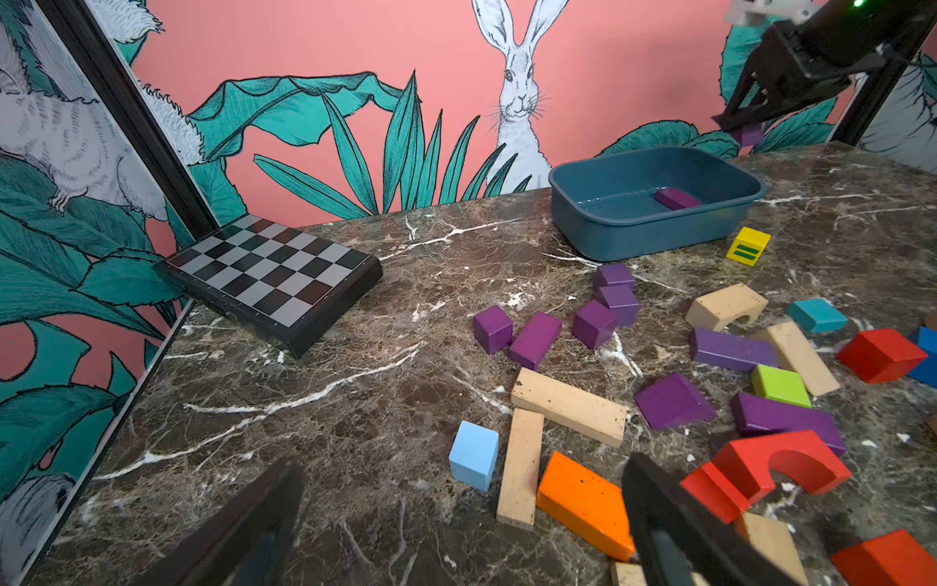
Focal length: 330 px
To get the orange block near column 577, row 497 closer to the gripper, should someone slide it left or right in the camera image? Answer: left
To close the horizontal gap between the orange block near column 577, row 497 and the gripper by moving only the gripper, should it be shifted left or right? Answer: right
